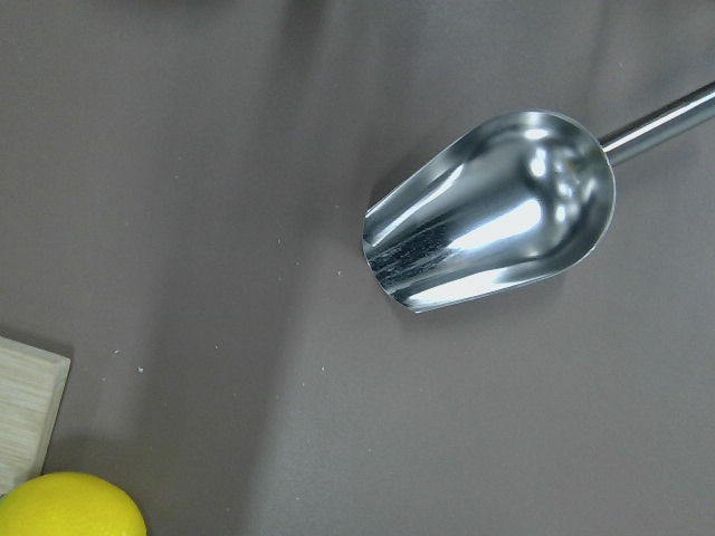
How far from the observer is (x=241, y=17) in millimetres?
328

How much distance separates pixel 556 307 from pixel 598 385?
0.188 feet

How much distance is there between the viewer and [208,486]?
0.336 m

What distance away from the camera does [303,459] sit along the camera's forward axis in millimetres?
335

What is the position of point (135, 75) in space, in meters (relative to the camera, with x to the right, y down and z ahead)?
(-0.143, -0.122, 0.330)

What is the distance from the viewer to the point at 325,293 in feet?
1.091

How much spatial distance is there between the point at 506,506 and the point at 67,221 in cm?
33.9

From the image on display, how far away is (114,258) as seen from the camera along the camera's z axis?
1.093 feet

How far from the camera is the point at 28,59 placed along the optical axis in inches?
12.99

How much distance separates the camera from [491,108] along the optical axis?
329 mm

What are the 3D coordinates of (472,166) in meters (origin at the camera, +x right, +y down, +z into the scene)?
(0.066, -0.058, 0.302)

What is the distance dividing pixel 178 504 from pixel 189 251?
0.165 m

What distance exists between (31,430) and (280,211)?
0.680 ft

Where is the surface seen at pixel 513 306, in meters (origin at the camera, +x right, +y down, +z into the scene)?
(0.099, 0.026, 0.332)

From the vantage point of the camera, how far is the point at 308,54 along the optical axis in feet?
1.078

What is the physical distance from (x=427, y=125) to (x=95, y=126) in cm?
21.3

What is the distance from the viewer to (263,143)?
13.01 inches

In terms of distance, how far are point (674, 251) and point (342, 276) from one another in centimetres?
21.3
